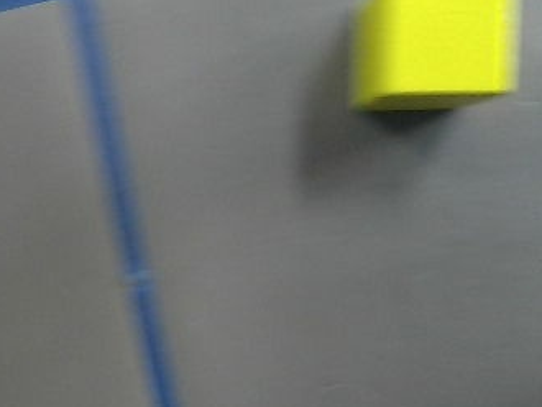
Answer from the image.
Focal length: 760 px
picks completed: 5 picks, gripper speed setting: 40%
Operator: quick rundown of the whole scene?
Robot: A bright yellow block sits at the top right of a plain grey surface, partly cut off by the frame and casting a shadow. A blue strip runs down the left side, with a bit more blue in the top left corner. The image is a little blurry.
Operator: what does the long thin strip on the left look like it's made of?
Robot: It looks like adhesive tape.
Operator: Need depth of pixel (97, 299) from the camera. Measure in millimeters.
Robot: Roughly 335 mm.
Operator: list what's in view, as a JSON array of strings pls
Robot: ["yellow block", "blue strip", "grey surface"]
Operator: Give me the depth of pixel (202, 181). Measure in millimeters.
Robot: Roughly 340 mm.
Operator: distance from the yellow block at (439, 36) to pixel (202, 181)? Measure in millimeters.
Robot: Roughly 116 mm.
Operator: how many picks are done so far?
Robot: 5 picks
